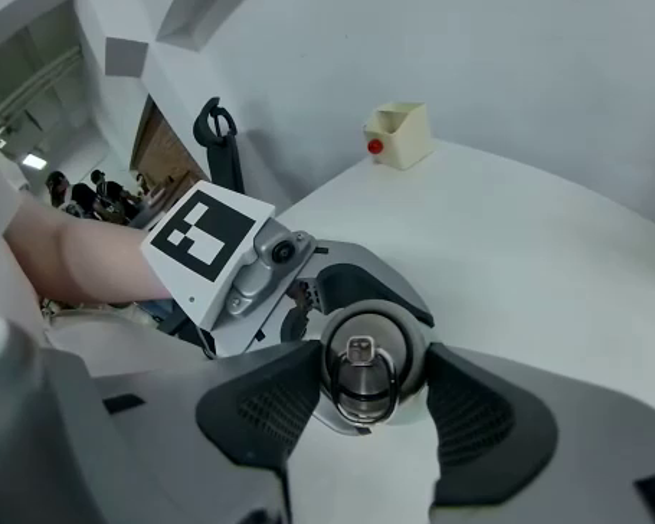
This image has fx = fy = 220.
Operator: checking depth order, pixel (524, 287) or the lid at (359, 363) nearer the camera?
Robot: The lid at (359, 363)
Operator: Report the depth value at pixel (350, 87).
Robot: Roughly 581 millimeters
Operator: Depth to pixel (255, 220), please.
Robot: Roughly 157 millimeters
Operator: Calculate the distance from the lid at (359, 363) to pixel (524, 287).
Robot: Roughly 229 millimeters
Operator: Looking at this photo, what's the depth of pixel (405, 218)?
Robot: Roughly 335 millimeters
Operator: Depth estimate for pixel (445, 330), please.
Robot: Roughly 213 millimeters
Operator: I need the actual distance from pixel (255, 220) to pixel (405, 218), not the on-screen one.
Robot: Roughly 256 millimeters
